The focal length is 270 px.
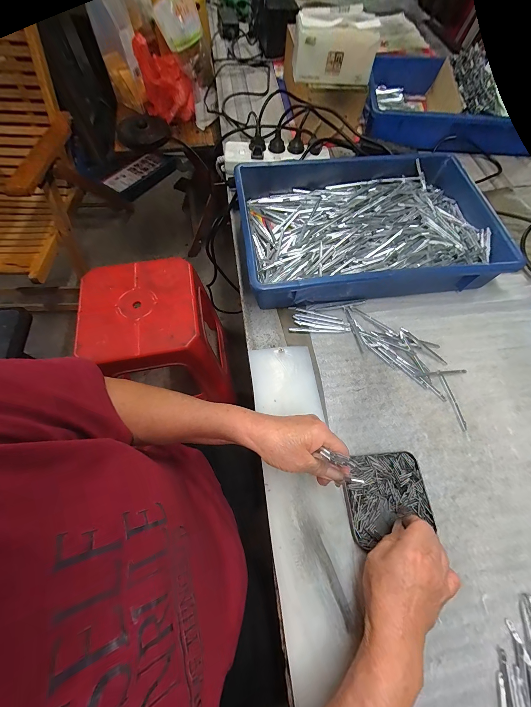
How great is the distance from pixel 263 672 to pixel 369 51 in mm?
999

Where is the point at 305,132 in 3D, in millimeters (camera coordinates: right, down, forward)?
(88, -487, 587)

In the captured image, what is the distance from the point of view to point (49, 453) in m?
0.17

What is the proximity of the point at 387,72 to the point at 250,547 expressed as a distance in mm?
1081

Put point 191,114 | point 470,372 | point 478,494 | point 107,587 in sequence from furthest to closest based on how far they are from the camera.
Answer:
point 191,114 → point 470,372 → point 478,494 → point 107,587

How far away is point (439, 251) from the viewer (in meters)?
0.44

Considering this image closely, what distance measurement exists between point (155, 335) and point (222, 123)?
518mm

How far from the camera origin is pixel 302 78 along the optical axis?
52.7cm

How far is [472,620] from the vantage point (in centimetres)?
29.0

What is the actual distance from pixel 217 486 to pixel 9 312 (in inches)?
21.51

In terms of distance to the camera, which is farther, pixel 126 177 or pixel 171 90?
pixel 126 177

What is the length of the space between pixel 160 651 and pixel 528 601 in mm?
388

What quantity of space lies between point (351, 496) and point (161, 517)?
0.726 feet

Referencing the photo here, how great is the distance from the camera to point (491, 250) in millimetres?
435

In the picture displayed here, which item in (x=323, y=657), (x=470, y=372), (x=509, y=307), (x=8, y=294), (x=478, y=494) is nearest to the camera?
(x=323, y=657)

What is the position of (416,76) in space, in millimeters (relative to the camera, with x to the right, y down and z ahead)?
(367, -677, 650)

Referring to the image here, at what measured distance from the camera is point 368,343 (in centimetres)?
42.2

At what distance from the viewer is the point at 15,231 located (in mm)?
884

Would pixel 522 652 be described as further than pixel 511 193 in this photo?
No

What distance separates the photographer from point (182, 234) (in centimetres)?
132.6

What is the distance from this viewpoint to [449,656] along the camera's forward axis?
276 mm

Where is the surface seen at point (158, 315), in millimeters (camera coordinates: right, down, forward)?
(-252, -91, 631)

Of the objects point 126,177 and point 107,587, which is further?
point 126,177
